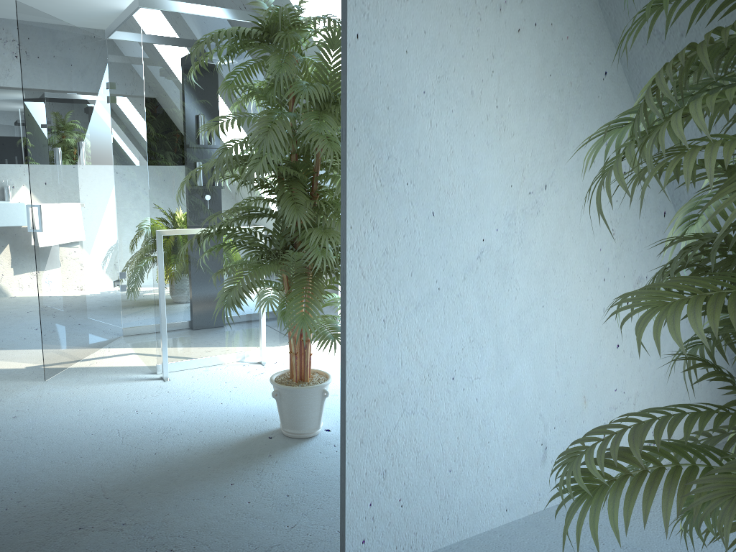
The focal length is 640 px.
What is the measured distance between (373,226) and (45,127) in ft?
2.70

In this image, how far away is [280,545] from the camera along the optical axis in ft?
5.76

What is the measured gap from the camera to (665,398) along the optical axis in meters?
2.60

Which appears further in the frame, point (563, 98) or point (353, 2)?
point (563, 98)

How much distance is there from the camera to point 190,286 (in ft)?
4.98

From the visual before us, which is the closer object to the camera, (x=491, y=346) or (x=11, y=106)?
(x=11, y=106)

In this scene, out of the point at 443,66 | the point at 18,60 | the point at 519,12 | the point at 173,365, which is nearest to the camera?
the point at 18,60

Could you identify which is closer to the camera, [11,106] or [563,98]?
[11,106]

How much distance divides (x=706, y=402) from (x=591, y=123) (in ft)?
4.67

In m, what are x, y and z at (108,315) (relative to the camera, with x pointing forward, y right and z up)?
(1.43, -0.58, -0.09)

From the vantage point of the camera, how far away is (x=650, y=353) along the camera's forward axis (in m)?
2.50

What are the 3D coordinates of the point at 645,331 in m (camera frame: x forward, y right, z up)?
(2.46, 1.07, -0.22)

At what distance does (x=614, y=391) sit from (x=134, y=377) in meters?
1.76

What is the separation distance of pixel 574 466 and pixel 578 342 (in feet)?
4.31

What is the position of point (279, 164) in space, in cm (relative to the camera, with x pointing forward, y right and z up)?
(159, -22, 28)

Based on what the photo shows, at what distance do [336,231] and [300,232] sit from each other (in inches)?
4.1

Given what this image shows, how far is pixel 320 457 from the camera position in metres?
1.78

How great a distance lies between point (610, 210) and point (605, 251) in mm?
146

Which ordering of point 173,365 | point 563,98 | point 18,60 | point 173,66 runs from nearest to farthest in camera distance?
point 18,60 → point 173,66 → point 173,365 → point 563,98

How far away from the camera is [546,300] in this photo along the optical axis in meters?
2.15

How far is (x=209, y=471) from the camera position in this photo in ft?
5.30

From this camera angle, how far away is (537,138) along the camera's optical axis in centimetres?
202

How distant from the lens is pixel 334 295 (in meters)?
1.73
